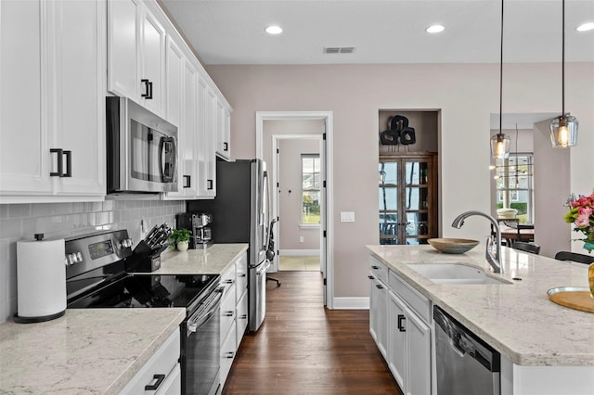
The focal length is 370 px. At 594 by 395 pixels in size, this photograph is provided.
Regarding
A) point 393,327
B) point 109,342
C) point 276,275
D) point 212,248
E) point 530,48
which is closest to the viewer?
point 109,342

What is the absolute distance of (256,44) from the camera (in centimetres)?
392

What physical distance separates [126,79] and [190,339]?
1216mm

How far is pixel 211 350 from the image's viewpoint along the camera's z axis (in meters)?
1.98

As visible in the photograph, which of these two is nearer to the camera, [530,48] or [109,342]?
[109,342]

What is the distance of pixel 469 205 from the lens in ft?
14.9

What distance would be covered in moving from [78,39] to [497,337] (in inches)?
70.1

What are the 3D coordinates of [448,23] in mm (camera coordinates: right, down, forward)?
(1424, -1633, 3508)

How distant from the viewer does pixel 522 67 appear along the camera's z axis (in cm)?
455

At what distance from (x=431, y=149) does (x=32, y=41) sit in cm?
502

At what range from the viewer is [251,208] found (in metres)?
3.57

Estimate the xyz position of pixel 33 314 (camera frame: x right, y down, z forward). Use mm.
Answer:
(-938, 418, 1332)

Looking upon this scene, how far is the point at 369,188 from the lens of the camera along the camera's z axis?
4551 mm

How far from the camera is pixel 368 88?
4.54 meters

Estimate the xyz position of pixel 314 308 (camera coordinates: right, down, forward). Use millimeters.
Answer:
(204, 1318, 4441)

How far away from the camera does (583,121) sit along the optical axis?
4.55 m

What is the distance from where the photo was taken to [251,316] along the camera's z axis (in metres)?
3.58

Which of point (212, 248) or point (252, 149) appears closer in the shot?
point (212, 248)

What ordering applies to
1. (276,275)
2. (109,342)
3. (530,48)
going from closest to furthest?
1. (109,342)
2. (530,48)
3. (276,275)

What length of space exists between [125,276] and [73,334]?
96 centimetres

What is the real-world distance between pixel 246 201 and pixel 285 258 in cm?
443

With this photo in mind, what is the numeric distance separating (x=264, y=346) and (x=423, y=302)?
1858mm
